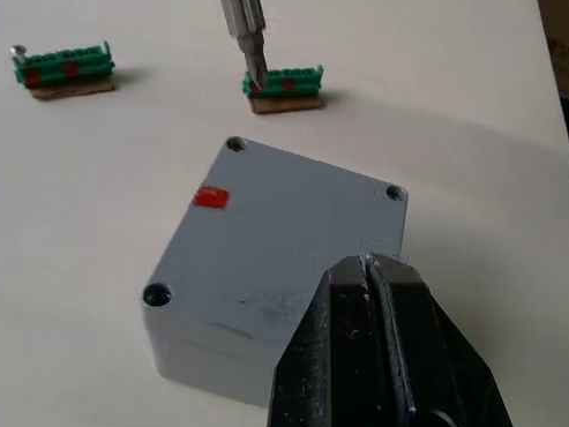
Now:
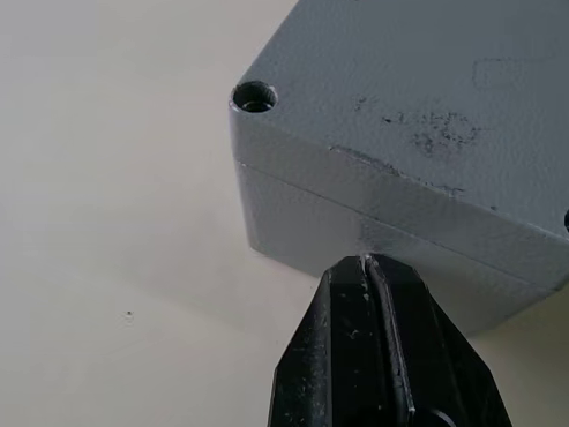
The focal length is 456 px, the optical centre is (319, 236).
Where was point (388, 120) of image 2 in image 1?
[243, 301]
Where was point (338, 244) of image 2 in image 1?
[223, 375]
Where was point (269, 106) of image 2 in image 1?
[167, 300]
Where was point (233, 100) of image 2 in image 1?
[143, 299]
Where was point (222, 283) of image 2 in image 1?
[138, 408]
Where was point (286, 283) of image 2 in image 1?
[190, 401]
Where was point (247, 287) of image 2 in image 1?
[159, 409]
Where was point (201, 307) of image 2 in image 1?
out of view
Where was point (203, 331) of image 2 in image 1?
out of view
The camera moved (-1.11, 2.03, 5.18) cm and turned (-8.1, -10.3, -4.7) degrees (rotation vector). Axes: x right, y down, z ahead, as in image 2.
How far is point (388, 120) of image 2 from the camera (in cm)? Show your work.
In image 1: (243, 301)
Lens distortion: small
With the camera's turn undone = (243, 301) rotated by (8.1, 10.3, 4.7) degrees = (324, 233)
Shift in y = 233 - 120 = 113 px
Pixels from centre = 233 - 236 = -3 px
Depth = (focal length * move down - pixels from centre * move ahead) / shift = (456 * 2.03 - (-3) * 5.18) / 113 = (925.68 - (-15.54)) / 113 = 941.22 / 113 = 8.3 cm
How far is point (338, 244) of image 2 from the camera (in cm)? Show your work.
In image 1: (223, 375)
Lens distortion: small
With the camera's turn undone = (223, 375) rotated by (8.1, 10.3, 4.7) degrees = (300, 300)
Shift in y = 300 - 244 = 56 px
Pixels from centre = 300 - 236 = 64 px
Depth = (focal length * move down - pixels from centre * move ahead) / shift = (456 * 2.03 - 64 * 5.18) / 56 = (925.68 - 331.52) / 56 = 594.16 / 56 = 10.6 cm
